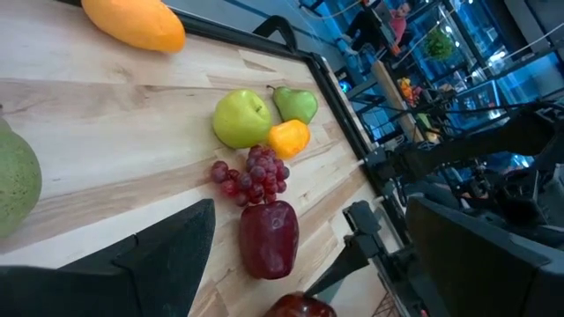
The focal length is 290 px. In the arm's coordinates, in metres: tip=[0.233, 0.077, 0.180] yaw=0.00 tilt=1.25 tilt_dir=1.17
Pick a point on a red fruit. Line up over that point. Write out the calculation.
Red fruit: pixel (227, 186)
Where the gripper would land: (96, 302)
Offset right in the picture ≈ 0.079 m
Offset up in the picture ≈ 0.136 m
Picture right, in the arm's axes = (cos(yaw), sin(yaw)) = (cos(0.00), sin(0.00)) = (1.000, 0.000)
Picture up, in the arm's axes = (-sin(yaw), cos(yaw)) = (0.000, 1.000)
Move = offset right * picture right + offset up * picture up = 0.079 * (1.000, 0.000) + 0.136 * (0.000, 1.000) = (0.079, 0.136) m
New position = tip + move = (0.233, 0.077) + (0.079, 0.136) = (0.312, 0.213) m
Distance to move = sqrt(0.079^2 + 0.136^2) = 0.157 m
Lined up to begin with (within 0.02 m)? 0.157 >= 0.02, so no
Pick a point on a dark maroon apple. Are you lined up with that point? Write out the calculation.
Dark maroon apple: pixel (269, 232)
Where the gripper would land: (96, 302)
Offset right in the picture ≈ 0.117 m
Offset up in the picture ≈ 0.083 m
Picture right, in the arm's axes = (cos(yaw), sin(yaw)) = (cos(0.00), sin(0.00)) = (1.000, 0.000)
Picture up, in the arm's axes = (-sin(yaw), cos(yaw)) = (0.000, 1.000)
Move = offset right * picture right + offset up * picture up = 0.117 * (1.000, 0.000) + 0.083 * (0.000, 1.000) = (0.117, 0.083) m
New position = tip + move = (0.233, 0.077) + (0.117, 0.083) = (0.350, 0.160) m
Distance to move = sqrt(0.117^2 + 0.083^2) = 0.143 m
Lined up (within 0.02 m)? 0.143 >= 0.02, so no
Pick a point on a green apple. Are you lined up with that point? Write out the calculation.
Green apple: pixel (241, 114)
Where the gripper would land: (96, 302)
Offset right in the picture ≈ 0.061 m
Offset up in the picture ≈ 0.221 m
Picture right, in the arm's axes = (cos(yaw), sin(yaw)) = (cos(0.00), sin(0.00)) = (1.000, 0.000)
Picture up, in the arm's axes = (-sin(yaw), cos(yaw)) = (0.000, 1.000)
Move = offset right * picture right + offset up * picture up = 0.061 * (1.000, 0.000) + 0.221 * (0.000, 1.000) = (0.061, 0.221) m
New position = tip + move = (0.233, 0.077) + (0.061, 0.221) = (0.294, 0.298) m
Distance to move = sqrt(0.061^2 + 0.221^2) = 0.229 m
Lined up (within 0.02 m)? 0.229 >= 0.02, so no
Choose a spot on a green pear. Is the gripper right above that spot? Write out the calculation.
Green pear: pixel (296, 101)
Where the gripper would land: (96, 302)
Offset right in the picture ≈ 0.172 m
Offset up in the picture ≈ 0.357 m
Picture right, in the arm's axes = (cos(yaw), sin(yaw)) = (cos(0.00), sin(0.00)) = (1.000, 0.000)
Picture up, in the arm's axes = (-sin(yaw), cos(yaw)) = (0.000, 1.000)
Move = offset right * picture right + offset up * picture up = 0.172 * (1.000, 0.000) + 0.357 * (0.000, 1.000) = (0.172, 0.357) m
New position = tip + move = (0.233, 0.077) + (0.172, 0.357) = (0.405, 0.434) m
Distance to move = sqrt(0.172^2 + 0.357^2) = 0.396 m
Lined up (within 0.02 m)? 0.396 >= 0.02, so no
